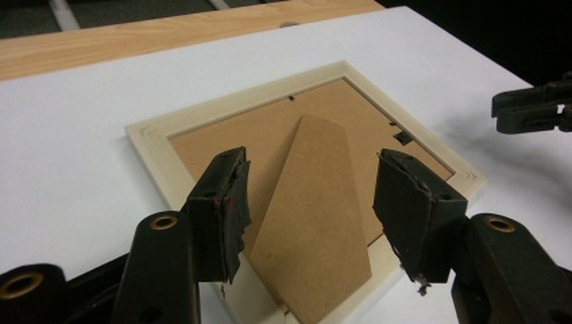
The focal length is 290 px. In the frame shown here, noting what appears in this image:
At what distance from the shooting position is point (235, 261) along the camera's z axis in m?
0.085

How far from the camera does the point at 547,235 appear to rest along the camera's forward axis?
0.271m

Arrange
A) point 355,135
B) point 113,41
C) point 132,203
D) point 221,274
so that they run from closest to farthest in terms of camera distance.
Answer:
point 221,274, point 132,203, point 355,135, point 113,41

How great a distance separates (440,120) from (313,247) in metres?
0.274

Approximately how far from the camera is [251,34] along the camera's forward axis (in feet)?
1.254

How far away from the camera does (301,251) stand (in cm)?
15.1

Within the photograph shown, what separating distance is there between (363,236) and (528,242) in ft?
0.357

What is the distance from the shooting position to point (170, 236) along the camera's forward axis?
2.58 inches

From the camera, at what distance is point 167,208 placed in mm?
211

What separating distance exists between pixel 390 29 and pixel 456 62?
0.116 meters

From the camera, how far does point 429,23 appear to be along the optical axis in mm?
525

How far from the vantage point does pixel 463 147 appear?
32.5 cm

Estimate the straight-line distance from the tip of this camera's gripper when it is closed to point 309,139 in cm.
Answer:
13.1

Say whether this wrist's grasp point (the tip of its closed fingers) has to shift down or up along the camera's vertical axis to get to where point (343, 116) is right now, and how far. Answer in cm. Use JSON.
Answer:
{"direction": "up", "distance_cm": 4.7}

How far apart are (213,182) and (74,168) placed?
192mm

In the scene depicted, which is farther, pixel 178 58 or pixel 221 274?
pixel 178 58

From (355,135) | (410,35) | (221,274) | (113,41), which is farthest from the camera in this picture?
(410,35)

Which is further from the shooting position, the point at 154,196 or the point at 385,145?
the point at 385,145

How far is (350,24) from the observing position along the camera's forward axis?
45.8 cm

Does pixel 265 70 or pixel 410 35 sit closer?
pixel 265 70

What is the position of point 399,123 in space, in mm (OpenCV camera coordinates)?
(115, -39, 296)

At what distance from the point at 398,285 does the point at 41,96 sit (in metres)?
0.329

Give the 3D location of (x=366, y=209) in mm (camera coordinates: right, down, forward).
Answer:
(62, 37, 225)

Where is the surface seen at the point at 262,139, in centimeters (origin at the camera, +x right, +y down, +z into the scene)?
(-2.0, -1.9, 25.2)

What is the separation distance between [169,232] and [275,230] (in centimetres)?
9.8

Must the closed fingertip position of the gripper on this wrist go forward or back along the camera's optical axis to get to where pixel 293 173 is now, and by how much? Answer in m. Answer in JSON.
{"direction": "forward", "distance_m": 0.089}

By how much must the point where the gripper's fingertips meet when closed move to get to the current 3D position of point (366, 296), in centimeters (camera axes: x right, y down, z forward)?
(4.1, 8.3, 7.3)
